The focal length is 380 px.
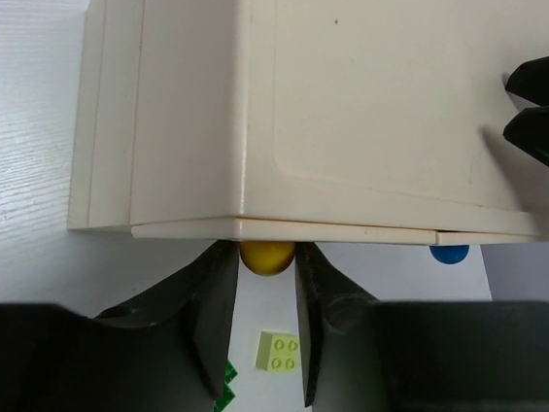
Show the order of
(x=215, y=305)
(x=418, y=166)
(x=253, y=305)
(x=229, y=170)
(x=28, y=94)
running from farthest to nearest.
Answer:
1. (x=253, y=305)
2. (x=28, y=94)
3. (x=418, y=166)
4. (x=215, y=305)
5. (x=229, y=170)

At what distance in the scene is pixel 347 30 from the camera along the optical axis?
0.105 metres

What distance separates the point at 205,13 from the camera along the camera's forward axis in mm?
96

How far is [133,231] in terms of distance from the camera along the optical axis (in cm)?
13.2

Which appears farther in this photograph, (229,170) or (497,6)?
(497,6)

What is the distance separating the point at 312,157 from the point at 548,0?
194mm

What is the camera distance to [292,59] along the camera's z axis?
91 mm

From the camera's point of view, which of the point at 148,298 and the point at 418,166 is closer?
the point at 148,298

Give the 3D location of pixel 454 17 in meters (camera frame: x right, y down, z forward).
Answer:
(0.068, -0.071, 0.141)

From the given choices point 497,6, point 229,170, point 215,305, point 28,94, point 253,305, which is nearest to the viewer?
point 229,170

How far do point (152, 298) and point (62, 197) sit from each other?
22.6 cm

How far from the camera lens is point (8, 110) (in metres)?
0.256

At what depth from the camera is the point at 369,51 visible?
11.0cm

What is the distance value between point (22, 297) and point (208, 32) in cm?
24.4

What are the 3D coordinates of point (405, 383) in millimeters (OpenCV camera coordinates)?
(10, 14, 30)

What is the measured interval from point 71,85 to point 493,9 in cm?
27.2

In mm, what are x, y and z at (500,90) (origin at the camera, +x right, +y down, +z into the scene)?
(96, -49, 158)

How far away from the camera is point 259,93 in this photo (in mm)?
84

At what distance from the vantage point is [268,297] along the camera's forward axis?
1.202ft

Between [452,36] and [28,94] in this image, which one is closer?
[452,36]

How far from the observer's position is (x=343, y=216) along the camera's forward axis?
9.6cm

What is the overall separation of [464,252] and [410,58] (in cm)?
11.0

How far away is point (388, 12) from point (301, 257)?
81 mm
